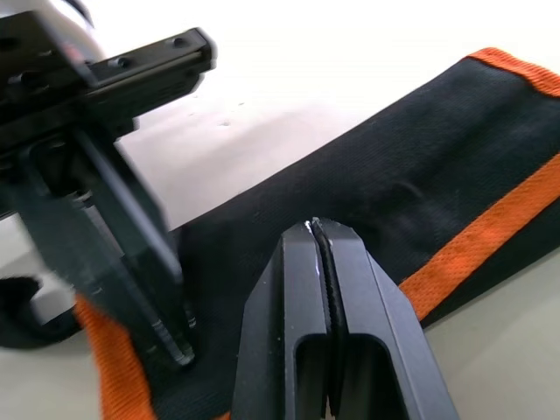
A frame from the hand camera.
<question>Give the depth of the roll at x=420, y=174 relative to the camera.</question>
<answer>Its depth is about 12.0 centimetres.</answer>
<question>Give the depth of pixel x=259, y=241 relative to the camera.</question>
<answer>Its depth is about 11.6 centimetres.</answer>
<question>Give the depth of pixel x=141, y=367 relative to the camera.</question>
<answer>Its depth is about 9.7 centimetres.</answer>
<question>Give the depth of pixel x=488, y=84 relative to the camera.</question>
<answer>Its depth is about 13.1 centimetres.</answer>
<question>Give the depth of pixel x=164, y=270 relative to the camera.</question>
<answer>Its depth is about 8.9 centimetres.</answer>
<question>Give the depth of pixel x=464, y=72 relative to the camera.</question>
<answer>Its depth is about 13.8 centimetres.</answer>
